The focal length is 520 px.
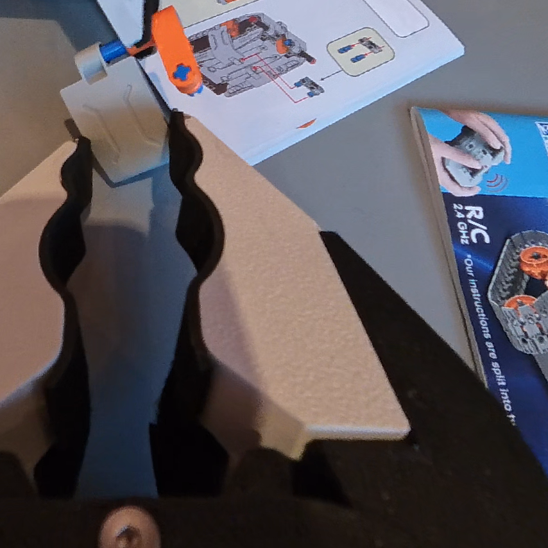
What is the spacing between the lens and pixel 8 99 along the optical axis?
0.501 feet

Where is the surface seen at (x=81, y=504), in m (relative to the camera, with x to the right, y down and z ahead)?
(-0.020, 0.023, 0.055)

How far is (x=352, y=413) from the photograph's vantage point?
0.07 metres

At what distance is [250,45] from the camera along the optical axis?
0.19 metres

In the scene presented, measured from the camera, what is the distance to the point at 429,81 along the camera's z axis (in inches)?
8.50

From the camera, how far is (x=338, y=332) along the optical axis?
84 mm

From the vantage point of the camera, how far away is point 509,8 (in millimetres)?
243

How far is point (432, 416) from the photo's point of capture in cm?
7.7

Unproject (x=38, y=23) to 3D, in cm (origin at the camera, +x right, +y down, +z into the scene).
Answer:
(-8.5, -9.2, 16.3)

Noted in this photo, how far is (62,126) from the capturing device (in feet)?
0.52

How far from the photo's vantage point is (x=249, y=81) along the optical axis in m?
0.19

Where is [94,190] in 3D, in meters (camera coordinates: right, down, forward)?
(-0.057, -0.027, 0.156)
